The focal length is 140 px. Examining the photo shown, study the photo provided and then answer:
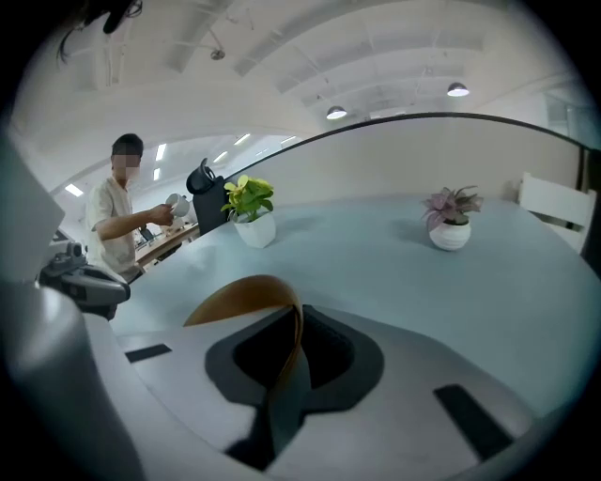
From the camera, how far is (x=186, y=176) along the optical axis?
402.9cm

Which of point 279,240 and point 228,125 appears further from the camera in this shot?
point 228,125

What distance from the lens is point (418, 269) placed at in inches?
5.71

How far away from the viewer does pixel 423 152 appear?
30.6 centimetres

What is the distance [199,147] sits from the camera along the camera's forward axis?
11.853 feet

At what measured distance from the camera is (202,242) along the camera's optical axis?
509mm

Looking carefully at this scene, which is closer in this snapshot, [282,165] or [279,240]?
[279,240]

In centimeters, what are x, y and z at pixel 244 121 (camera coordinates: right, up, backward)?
(-133.7, 271.2, -267.4)

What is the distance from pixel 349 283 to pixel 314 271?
56 mm

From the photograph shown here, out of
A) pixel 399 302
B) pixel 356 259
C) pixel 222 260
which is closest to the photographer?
pixel 399 302

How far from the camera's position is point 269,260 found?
0.852 ft

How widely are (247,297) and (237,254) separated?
213 mm

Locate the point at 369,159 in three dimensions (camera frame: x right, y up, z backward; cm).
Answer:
(22.4, 25.2, -40.4)

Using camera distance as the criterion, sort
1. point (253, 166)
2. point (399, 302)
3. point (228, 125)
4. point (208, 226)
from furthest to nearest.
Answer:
point (228, 125)
point (208, 226)
point (253, 166)
point (399, 302)

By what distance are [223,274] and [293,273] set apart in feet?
0.499

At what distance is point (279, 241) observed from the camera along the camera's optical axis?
0.320 meters

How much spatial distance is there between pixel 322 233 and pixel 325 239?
0.028m

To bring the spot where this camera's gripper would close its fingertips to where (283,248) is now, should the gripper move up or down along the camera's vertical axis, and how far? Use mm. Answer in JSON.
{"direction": "up", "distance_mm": 28}

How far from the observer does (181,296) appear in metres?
0.218

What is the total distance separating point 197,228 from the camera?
1.180 meters

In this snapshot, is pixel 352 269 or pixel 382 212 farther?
pixel 382 212

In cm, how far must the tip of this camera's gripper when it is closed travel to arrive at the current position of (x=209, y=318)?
9.4

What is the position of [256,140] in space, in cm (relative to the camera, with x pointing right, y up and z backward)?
(-164.7, 356.2, -455.1)

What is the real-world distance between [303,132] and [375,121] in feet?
16.719

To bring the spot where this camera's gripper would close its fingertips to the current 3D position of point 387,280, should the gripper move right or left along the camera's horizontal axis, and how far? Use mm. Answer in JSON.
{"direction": "right", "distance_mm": 109}

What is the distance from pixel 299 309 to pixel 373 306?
0.083 m

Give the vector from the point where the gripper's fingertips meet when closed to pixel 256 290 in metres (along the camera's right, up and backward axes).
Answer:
(-0.037, -0.002, -0.026)
